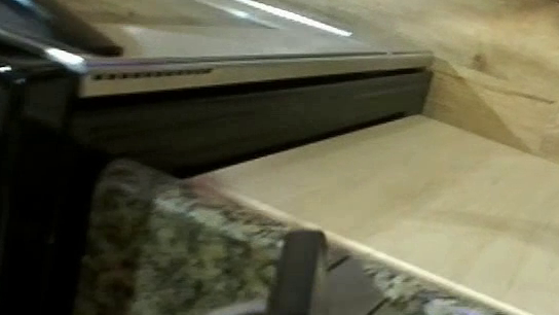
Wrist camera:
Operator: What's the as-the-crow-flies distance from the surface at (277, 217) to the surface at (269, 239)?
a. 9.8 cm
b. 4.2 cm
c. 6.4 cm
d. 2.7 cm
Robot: c
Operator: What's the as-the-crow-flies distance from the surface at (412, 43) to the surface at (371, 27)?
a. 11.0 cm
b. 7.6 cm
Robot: b
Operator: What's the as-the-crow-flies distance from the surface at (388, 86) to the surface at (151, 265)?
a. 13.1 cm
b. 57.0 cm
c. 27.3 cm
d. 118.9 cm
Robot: b
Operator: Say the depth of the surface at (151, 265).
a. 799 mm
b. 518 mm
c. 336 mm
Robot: b
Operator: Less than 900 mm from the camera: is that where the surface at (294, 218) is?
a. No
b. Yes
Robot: b
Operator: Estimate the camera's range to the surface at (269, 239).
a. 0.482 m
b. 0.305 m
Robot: a
